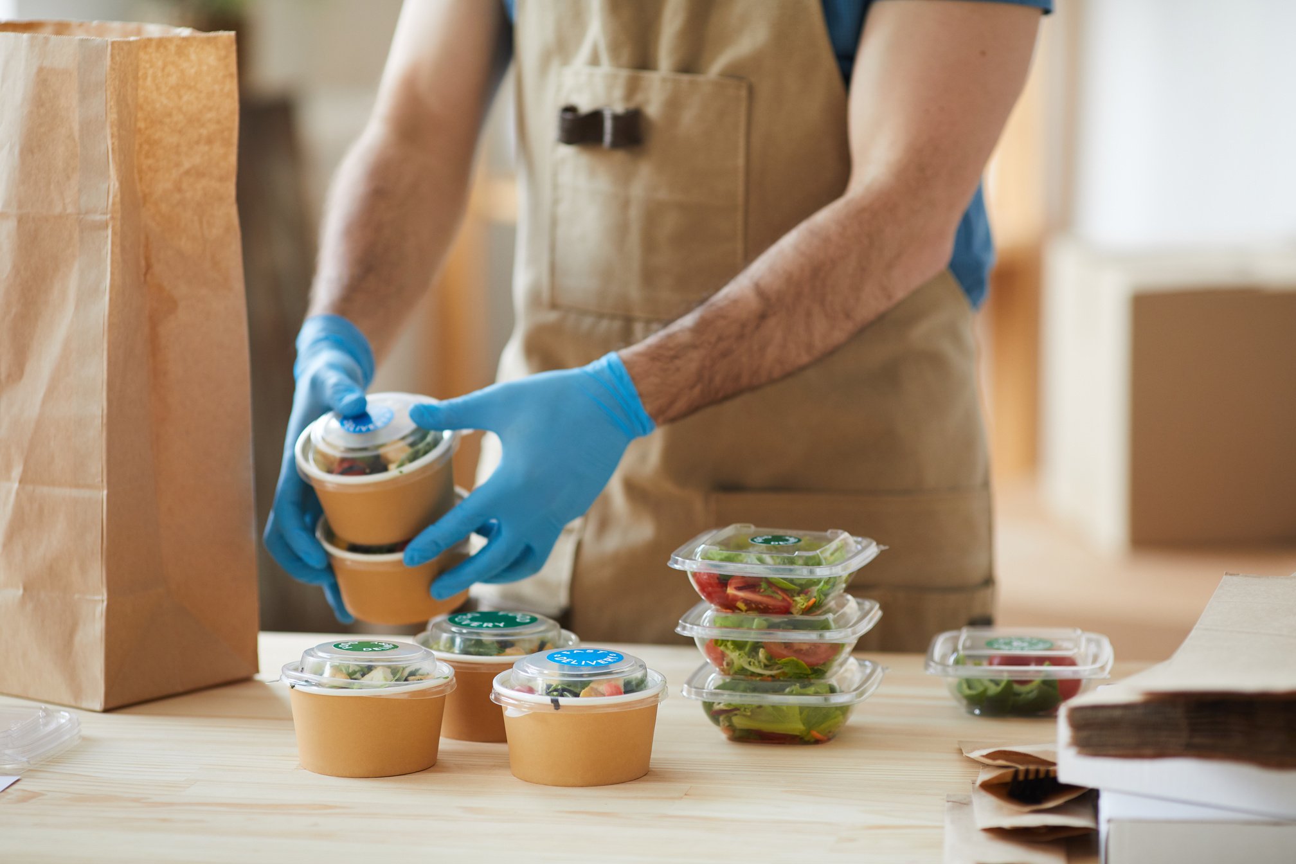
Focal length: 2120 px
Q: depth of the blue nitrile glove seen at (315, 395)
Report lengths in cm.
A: around 155.1cm
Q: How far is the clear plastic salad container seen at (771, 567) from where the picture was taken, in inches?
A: around 50.9in
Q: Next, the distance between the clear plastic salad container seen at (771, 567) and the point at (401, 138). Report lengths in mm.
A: around 693mm
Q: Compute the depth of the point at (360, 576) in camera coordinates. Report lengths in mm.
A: around 1428mm
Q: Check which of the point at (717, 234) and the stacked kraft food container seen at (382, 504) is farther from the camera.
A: the point at (717, 234)
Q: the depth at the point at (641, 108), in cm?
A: around 170.4cm
